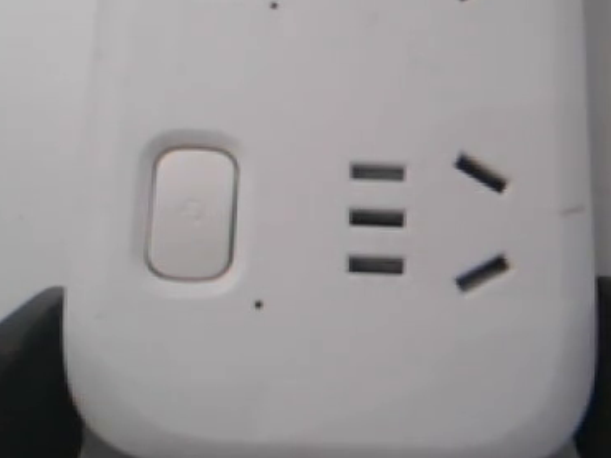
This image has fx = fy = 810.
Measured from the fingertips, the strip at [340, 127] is 4 centimeters away.
